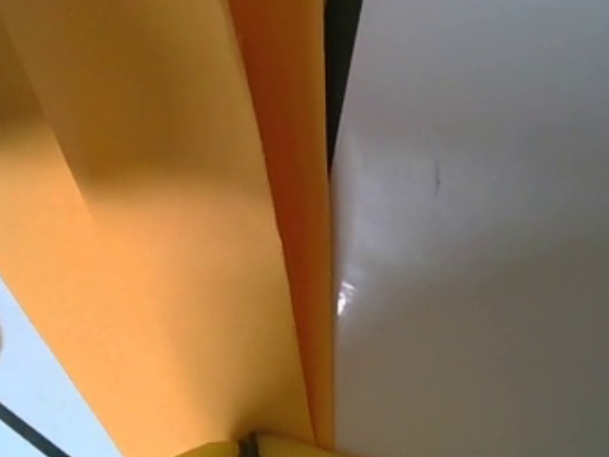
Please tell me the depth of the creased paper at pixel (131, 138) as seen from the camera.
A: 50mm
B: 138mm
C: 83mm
C
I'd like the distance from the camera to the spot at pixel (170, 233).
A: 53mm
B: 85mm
B
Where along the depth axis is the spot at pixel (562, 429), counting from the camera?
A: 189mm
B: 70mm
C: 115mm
B
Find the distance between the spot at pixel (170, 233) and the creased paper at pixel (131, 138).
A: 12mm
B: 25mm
A
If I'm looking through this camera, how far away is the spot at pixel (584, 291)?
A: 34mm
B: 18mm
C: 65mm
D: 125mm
C
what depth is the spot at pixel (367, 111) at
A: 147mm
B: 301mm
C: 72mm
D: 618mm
C
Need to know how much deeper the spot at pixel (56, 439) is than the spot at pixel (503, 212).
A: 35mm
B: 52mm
B
